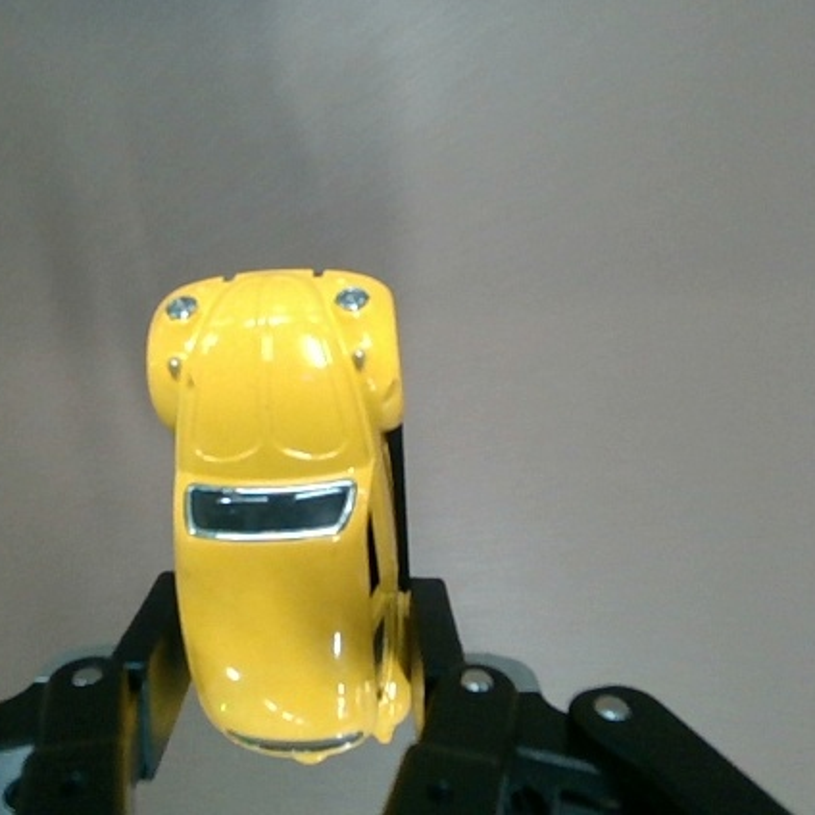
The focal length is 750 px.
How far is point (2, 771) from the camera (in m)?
0.10
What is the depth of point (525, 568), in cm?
22.9
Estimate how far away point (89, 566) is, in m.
0.22
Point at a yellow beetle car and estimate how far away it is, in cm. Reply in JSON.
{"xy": [271, 364], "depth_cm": 13.1}
